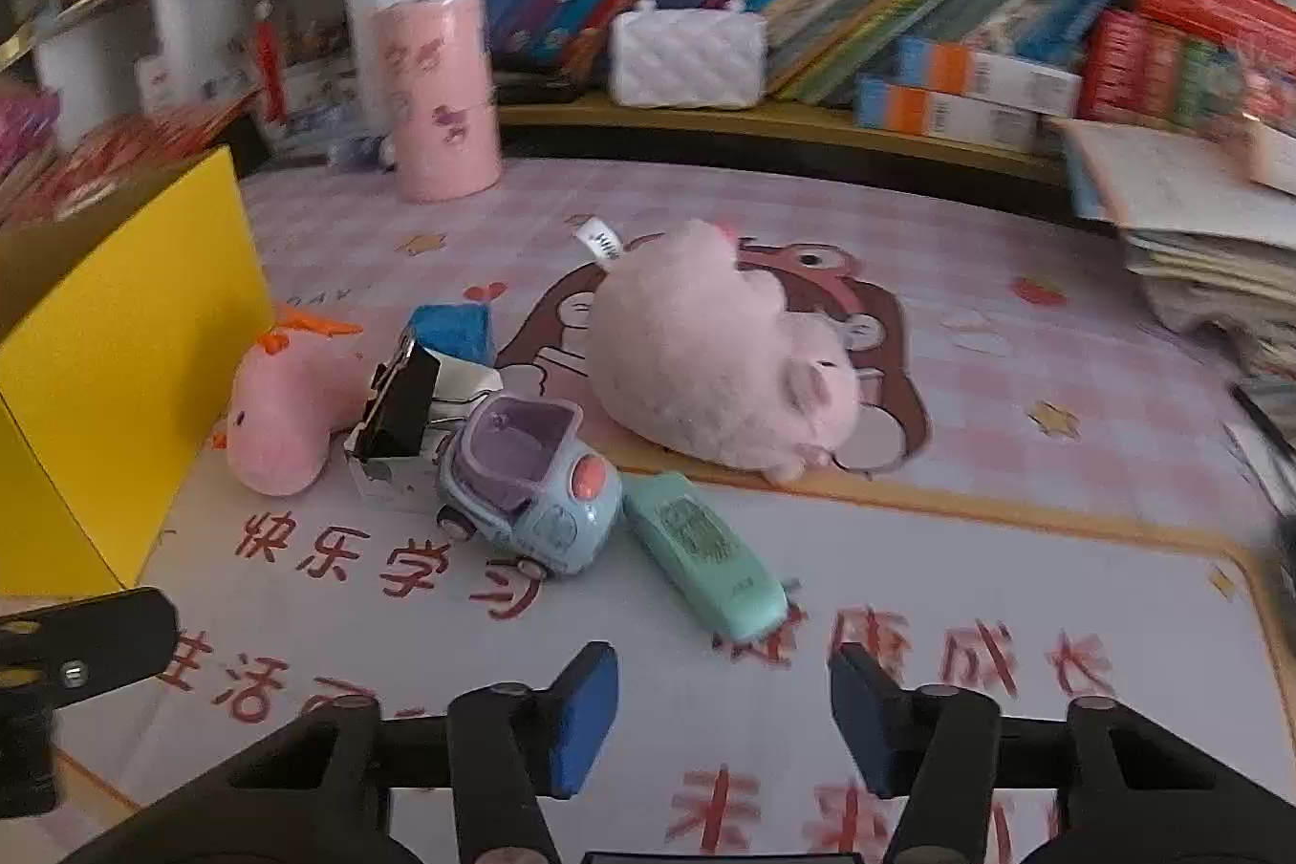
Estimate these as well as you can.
- If the pink chick plush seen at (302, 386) were pushed to the left in the image, would it end up nearer the photo's centre?
- no
- If someone meant to list the pink plush toy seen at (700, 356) and the pink chick plush from right to left but mistakenly went left to right, which would they name first, the pink chick plush or the pink plush toy?
- the pink chick plush
